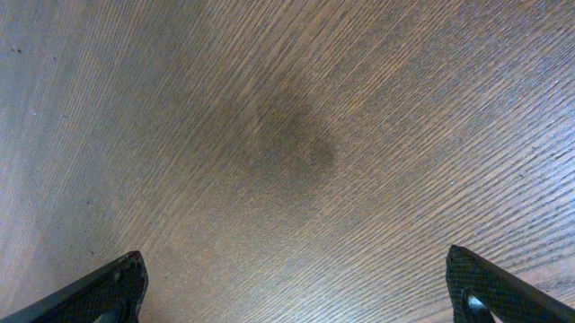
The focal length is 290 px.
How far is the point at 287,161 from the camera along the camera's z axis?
0.179 metres

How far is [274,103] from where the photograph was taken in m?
0.172

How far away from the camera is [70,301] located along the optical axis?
0.208 feet

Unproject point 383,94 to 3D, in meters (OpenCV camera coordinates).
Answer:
(0.051, -0.034, 0.150)

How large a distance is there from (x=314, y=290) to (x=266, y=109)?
0.123 m

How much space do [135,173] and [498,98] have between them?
23.8 centimetres

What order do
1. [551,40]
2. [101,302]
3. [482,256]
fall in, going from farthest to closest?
1. [482,256]
2. [551,40]
3. [101,302]

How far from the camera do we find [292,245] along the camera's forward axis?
192 millimetres

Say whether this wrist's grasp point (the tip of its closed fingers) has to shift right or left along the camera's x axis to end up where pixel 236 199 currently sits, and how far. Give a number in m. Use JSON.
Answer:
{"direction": "left", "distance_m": 0.033}

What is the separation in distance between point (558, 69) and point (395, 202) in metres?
0.092

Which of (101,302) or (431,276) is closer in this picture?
(101,302)

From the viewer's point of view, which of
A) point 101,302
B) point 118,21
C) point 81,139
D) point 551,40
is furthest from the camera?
point 81,139

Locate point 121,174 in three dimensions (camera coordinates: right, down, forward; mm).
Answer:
(-131, 11, 232)

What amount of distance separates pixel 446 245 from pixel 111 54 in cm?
24.9

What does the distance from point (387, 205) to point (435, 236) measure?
30 millimetres

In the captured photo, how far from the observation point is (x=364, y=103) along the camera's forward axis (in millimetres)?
155

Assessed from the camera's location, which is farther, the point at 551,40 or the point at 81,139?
the point at 81,139

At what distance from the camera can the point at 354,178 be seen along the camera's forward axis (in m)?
0.167

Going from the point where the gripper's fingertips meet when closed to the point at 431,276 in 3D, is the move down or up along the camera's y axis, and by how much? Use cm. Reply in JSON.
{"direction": "down", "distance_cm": 3.2}

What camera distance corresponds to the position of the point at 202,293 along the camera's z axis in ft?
0.767

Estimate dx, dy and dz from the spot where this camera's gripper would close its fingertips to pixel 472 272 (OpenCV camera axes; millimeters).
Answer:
(49, -5, -19)

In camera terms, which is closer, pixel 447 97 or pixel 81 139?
pixel 447 97

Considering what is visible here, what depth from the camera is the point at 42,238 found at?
11.66 inches

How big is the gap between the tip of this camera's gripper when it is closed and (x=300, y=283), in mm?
114

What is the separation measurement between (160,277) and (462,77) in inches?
10.25

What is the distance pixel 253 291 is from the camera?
0.214m

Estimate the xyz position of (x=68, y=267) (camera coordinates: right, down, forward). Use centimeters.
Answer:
(-22.0, 10.9, 29.3)
